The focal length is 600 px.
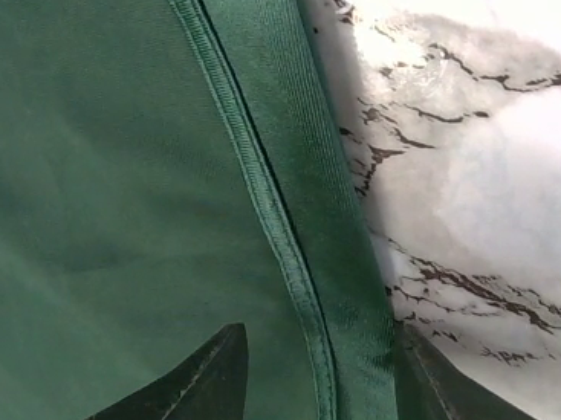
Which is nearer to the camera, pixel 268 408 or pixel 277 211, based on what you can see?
pixel 277 211

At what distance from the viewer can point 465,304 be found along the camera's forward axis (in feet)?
0.439

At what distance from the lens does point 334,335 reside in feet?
0.510

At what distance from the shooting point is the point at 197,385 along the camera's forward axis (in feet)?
0.339

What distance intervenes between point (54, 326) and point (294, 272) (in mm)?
122

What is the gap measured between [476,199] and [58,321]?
166 millimetres

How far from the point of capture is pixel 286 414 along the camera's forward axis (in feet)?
0.600

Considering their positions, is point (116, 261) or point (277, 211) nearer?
point (277, 211)

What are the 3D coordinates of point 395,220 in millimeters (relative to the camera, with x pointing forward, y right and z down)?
(134, 26, 2)

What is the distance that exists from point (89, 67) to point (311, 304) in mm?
81

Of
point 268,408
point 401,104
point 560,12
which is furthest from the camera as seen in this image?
point 268,408

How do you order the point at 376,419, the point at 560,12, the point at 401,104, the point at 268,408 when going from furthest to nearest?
the point at 268,408 → the point at 376,419 → the point at 401,104 → the point at 560,12

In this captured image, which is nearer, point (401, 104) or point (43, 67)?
point (401, 104)

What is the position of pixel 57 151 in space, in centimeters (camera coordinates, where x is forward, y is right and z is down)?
(18.1, -6.4, -1.6)

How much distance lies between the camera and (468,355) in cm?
14.0

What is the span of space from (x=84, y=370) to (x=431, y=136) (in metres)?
0.174

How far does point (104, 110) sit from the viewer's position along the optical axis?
16.2 centimetres

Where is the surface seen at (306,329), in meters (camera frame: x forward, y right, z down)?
(0.158, 0.007, 0.032)

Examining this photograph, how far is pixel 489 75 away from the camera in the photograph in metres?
0.109

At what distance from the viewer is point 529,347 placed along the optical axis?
0.130 m

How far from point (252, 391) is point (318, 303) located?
0.051 metres

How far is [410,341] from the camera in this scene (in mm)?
127
